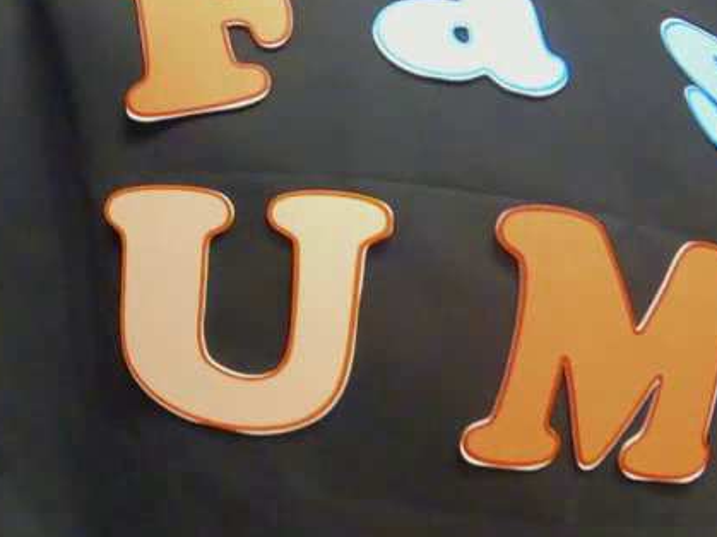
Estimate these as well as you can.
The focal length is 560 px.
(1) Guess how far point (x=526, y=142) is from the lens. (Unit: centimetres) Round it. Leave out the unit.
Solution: 58
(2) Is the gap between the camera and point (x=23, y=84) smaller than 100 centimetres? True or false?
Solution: true
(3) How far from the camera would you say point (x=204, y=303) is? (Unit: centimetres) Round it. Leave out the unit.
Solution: 60
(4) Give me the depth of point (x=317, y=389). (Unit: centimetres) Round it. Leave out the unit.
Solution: 58
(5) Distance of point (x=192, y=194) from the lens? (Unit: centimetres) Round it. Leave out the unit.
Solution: 61
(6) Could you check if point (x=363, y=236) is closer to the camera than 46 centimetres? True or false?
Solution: false
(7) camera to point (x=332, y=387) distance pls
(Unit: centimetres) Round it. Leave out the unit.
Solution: 58
